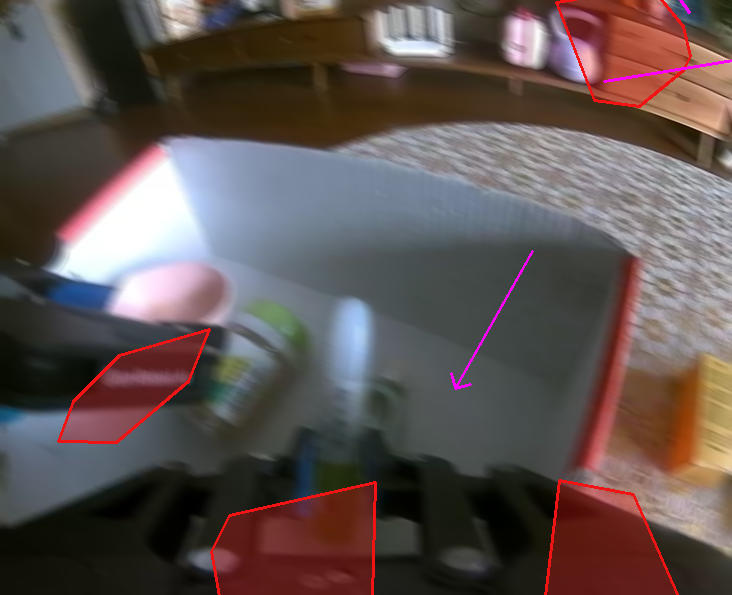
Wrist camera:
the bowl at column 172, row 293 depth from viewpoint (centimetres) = 21.8
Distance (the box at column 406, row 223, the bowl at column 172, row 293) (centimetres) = 13.1
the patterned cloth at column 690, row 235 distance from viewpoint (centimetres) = 29.1
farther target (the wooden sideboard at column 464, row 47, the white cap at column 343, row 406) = wooden sideboard
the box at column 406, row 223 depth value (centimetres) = 20.2
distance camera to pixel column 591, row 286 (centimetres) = 16.4
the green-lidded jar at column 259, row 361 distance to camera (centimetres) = 20.8
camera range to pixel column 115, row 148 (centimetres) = 167.1
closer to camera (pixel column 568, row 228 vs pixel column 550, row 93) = pixel column 568, row 228
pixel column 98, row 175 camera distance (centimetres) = 153.5
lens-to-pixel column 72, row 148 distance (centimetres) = 183.8
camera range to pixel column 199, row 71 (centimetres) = 196.5
